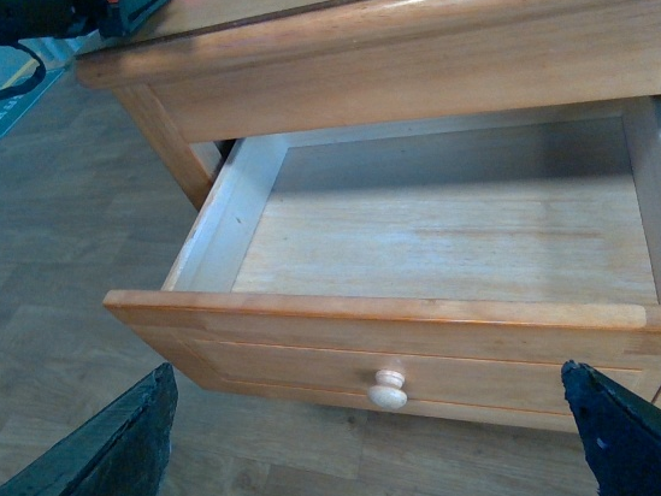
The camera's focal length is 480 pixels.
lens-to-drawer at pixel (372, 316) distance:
251 mm.
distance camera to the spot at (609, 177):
389 mm.
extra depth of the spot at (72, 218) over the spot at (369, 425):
547 mm.
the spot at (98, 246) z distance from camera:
1070 mm.
